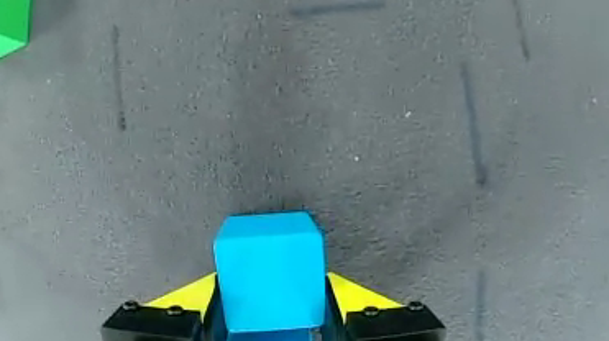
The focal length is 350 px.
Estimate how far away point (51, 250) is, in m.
0.127
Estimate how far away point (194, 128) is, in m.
0.120
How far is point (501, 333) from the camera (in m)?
0.114
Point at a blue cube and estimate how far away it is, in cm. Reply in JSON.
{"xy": [266, 254], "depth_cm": 8.7}
